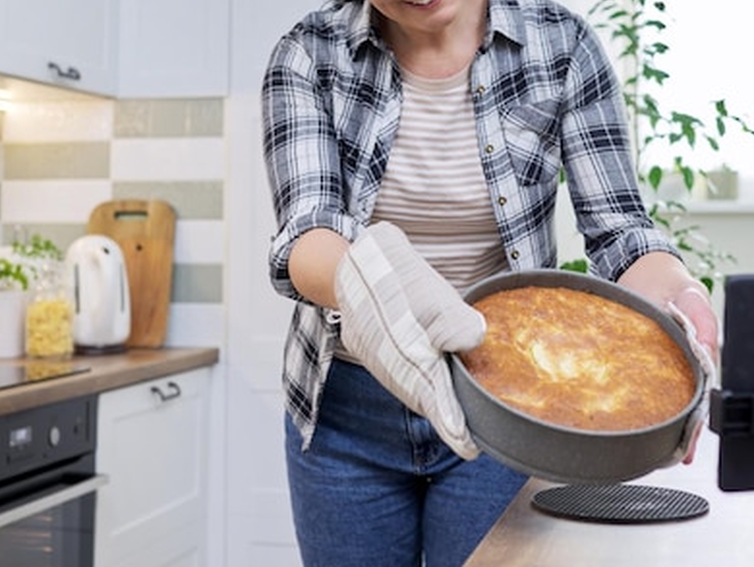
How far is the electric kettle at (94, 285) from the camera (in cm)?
288.5
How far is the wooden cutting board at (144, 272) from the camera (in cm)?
304.5
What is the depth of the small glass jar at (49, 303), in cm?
277.5
